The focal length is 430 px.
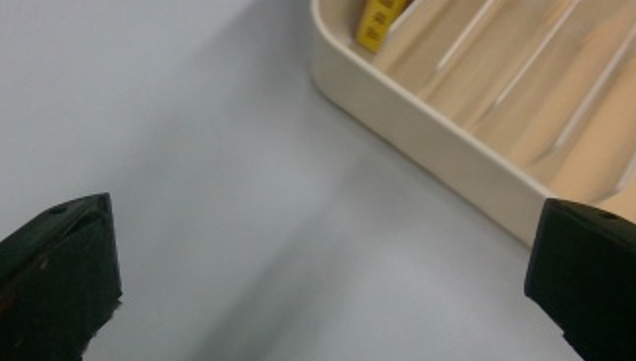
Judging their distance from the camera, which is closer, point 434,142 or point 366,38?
point 434,142

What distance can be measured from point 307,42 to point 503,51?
0.353 ft

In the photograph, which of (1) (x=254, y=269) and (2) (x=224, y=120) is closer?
(1) (x=254, y=269)

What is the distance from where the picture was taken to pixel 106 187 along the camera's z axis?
7.49 inches

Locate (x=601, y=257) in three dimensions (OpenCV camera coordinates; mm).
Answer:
(49, 14, 77)

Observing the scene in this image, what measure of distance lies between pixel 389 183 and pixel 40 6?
8.08 inches

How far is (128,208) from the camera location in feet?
0.62

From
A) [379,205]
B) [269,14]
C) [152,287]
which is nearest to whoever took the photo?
[152,287]

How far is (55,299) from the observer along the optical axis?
6.5 centimetres

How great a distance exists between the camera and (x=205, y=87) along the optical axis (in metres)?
0.21

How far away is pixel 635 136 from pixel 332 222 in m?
0.16

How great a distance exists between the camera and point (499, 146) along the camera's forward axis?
225mm

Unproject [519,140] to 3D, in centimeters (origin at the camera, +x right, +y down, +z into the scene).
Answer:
(10.2, -2.0, 22.7)

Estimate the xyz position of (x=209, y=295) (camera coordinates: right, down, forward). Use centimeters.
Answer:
(-4.8, 5.0, 18.1)

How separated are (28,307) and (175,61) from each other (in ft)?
0.59

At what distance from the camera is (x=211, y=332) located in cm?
17.6

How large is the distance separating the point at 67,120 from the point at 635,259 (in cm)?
21.8

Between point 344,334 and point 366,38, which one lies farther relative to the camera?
point 366,38

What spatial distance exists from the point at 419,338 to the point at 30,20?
0.25 m

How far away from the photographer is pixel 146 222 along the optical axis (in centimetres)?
18.7

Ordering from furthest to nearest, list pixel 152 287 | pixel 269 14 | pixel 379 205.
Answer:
pixel 269 14 → pixel 379 205 → pixel 152 287

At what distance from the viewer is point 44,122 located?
19.7 cm

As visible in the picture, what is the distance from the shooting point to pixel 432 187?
0.21 metres
